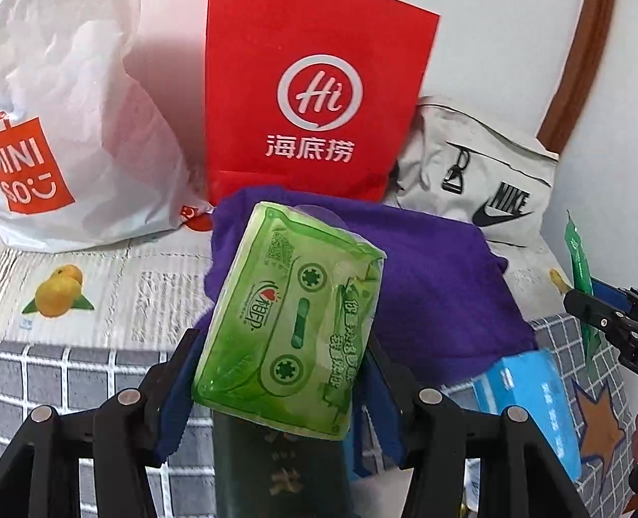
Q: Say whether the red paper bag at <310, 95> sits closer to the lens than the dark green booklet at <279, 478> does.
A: Nope
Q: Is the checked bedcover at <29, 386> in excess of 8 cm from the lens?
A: Yep
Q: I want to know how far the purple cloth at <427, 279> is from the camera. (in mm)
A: The camera is 361 mm from the purple cloth at <427, 279>.
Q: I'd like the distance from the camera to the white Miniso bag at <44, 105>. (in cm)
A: Maybe 13.6 cm.
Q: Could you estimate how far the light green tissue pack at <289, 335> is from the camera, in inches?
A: Its depth is about 3.8 in.
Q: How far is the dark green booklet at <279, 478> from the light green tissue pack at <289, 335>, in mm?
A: Looks like 113 mm.
